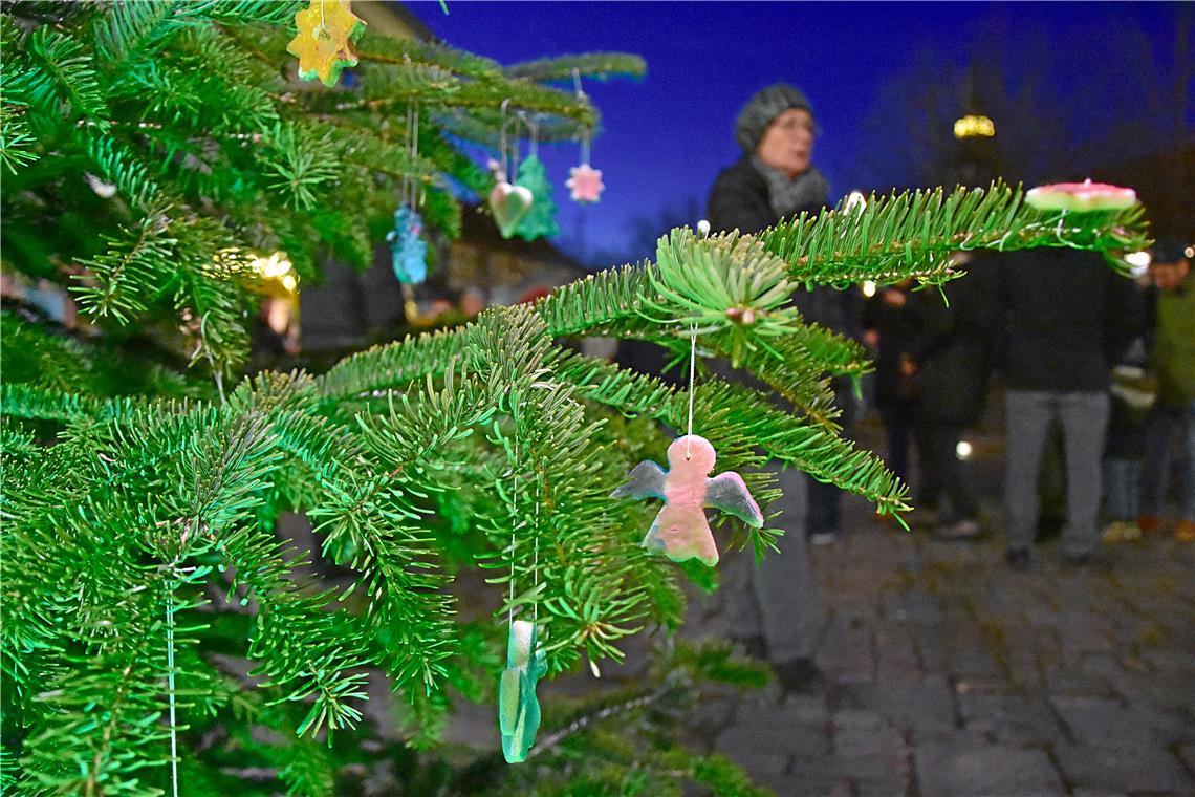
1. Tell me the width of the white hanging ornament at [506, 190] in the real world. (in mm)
41
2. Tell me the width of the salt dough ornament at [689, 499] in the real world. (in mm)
65
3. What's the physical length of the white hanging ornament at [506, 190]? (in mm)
141
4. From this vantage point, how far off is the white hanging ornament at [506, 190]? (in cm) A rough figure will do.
143
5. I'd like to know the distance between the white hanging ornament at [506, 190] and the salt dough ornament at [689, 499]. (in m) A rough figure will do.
0.75
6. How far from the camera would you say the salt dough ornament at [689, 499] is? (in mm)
736
